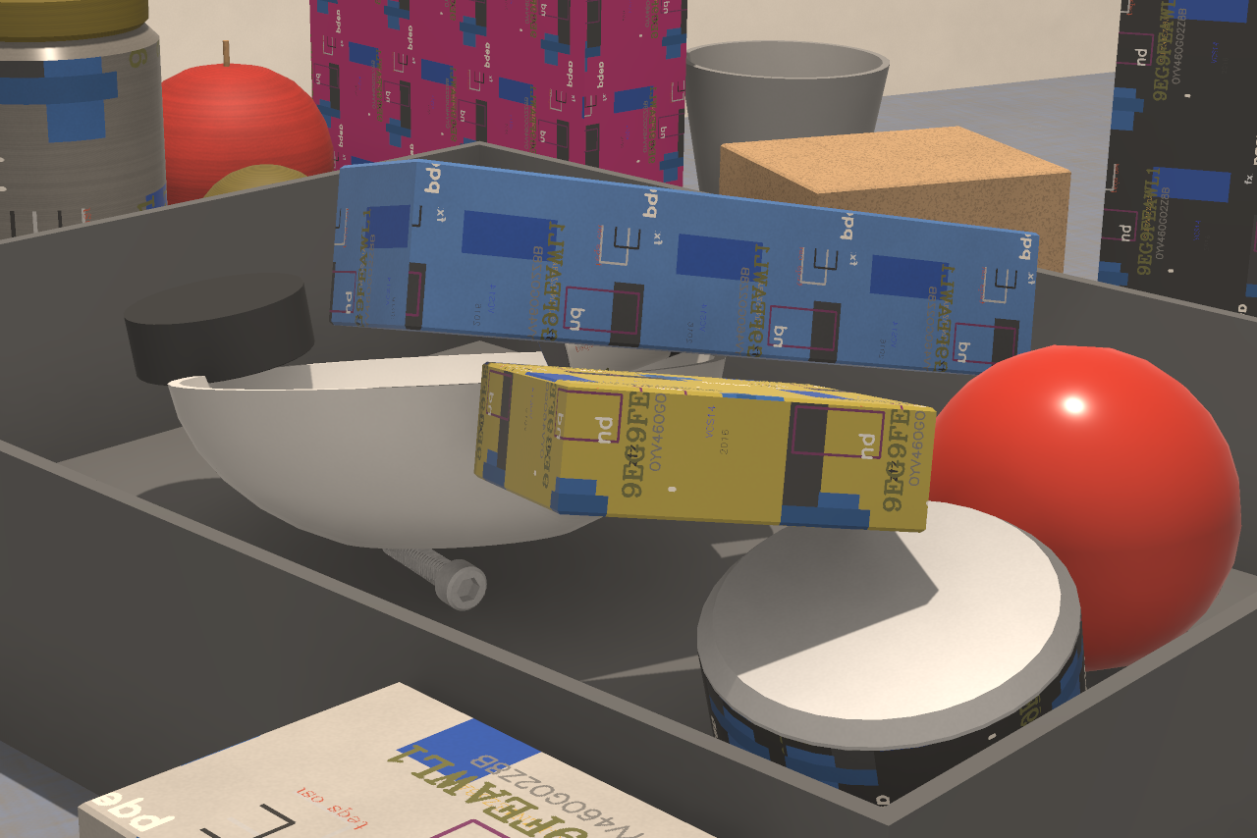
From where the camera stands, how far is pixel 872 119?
0.983 meters

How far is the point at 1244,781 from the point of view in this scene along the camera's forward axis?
1.548 ft

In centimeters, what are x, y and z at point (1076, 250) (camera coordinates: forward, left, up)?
(100.1, -18.9, 7.1)

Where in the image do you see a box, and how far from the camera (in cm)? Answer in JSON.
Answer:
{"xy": [673, 270], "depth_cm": 57.9}

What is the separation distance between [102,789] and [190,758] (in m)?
0.038

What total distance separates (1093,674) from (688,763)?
22.3 centimetres

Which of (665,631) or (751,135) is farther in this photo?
(751,135)

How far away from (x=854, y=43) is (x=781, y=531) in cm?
85.5

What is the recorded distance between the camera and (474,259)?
55.2 cm

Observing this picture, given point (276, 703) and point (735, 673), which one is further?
point (735, 673)

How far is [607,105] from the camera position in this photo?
93.2 centimetres

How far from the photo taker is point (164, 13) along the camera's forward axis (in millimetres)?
1150

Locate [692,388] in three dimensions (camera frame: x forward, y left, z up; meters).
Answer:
(0.514, -0.014, 0.007)

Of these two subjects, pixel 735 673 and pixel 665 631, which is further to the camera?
pixel 665 631

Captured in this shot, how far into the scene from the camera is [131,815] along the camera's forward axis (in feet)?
1.291

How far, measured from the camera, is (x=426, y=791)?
0.403 metres

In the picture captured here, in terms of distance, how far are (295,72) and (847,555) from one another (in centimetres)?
71.9

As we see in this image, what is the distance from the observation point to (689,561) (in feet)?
2.171

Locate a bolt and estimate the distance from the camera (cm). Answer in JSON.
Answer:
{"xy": [445, 576], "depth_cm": 62.4}
